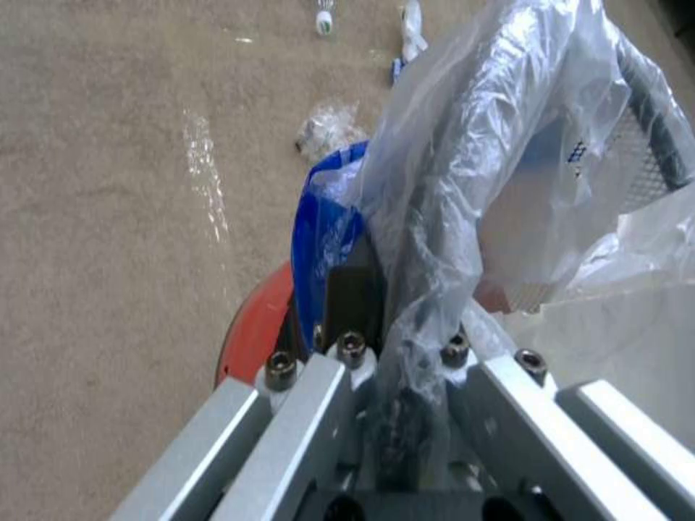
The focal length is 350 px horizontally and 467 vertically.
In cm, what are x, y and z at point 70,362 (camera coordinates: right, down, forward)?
(-30.9, 8.8, 39.4)

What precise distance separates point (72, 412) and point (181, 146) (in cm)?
29.7

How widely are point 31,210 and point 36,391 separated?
0.165m

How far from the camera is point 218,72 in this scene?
600 millimetres

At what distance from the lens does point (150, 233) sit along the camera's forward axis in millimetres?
474

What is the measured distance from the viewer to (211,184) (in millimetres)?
533

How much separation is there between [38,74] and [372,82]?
1.821ft

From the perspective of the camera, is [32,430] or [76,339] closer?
[32,430]

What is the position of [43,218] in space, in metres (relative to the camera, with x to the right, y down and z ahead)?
(-0.367, -0.035, 0.427)

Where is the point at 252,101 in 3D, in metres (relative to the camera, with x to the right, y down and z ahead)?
(-0.163, -0.202, 0.612)

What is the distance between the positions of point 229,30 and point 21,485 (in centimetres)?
56.8

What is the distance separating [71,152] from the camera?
463 mm

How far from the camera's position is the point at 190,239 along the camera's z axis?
494 millimetres

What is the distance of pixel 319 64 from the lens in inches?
27.87

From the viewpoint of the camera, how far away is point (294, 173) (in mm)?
603

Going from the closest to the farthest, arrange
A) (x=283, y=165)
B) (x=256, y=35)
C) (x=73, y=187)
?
(x=73, y=187)
(x=283, y=165)
(x=256, y=35)

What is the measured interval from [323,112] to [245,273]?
0.266 meters

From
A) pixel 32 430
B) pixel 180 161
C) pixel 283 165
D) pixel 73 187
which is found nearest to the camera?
pixel 32 430

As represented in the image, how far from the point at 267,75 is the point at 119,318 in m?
0.394

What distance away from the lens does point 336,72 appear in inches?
28.35

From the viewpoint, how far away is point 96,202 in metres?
0.456

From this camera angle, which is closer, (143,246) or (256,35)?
(143,246)
